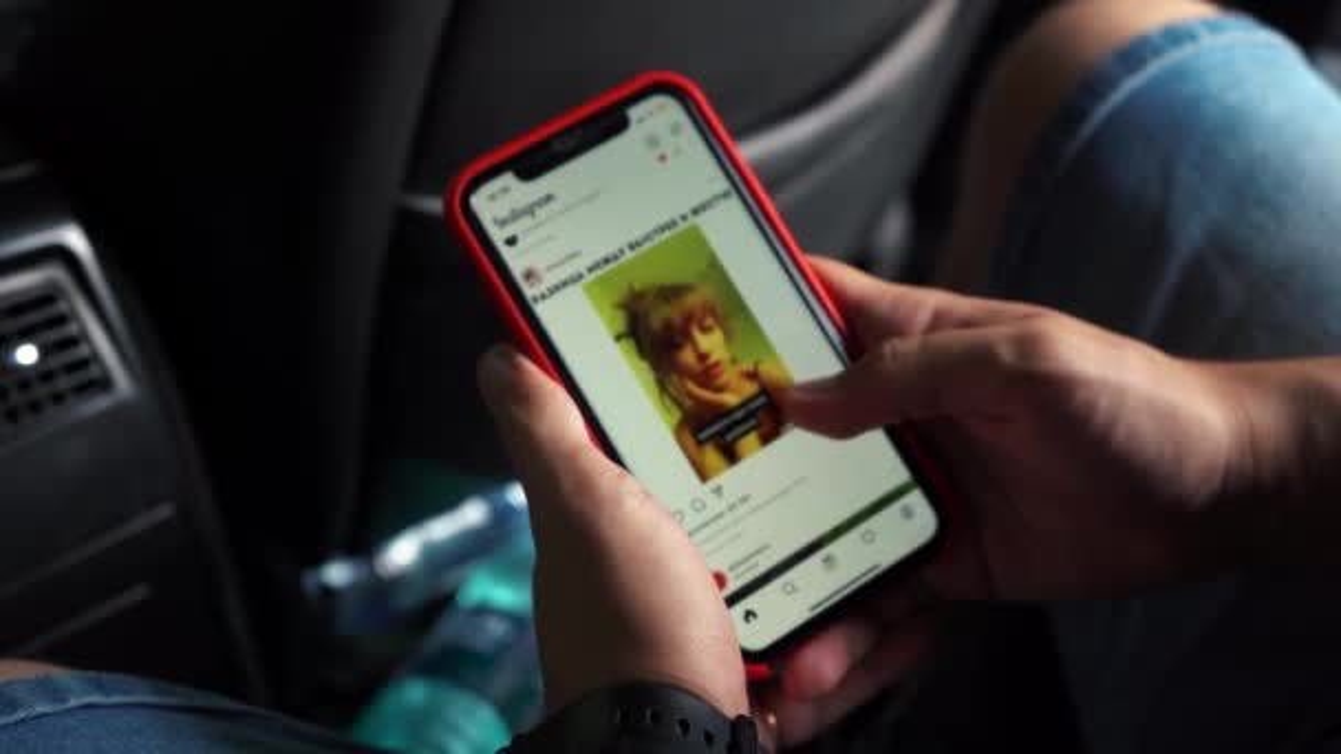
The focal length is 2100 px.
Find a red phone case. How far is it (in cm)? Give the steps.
Pixel: (757, 199)
Opposite edges: (501, 146), (951, 494)
Size in the image = √((951 − 501)² + (494 − 146)²) = 569 px
Actual size ≈ 14.4 cm
Depth = focal length × actual size / size in the image = 2100 × 14.4 / 569 = 53.1 cm
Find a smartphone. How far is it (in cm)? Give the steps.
Pixel: (693, 347)
Opposite edges: (548, 126), (852, 598)
Size in the image = √((852 − 548)² + (598 − 126)²) = 561 px
Actual size ≈ 14.6 cm
Depth = focal length × actual size / size in the image = 2100 × 14.6 / 561 = 54.7 cm
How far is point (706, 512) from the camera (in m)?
0.54
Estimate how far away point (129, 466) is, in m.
0.56
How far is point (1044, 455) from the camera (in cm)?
52.2
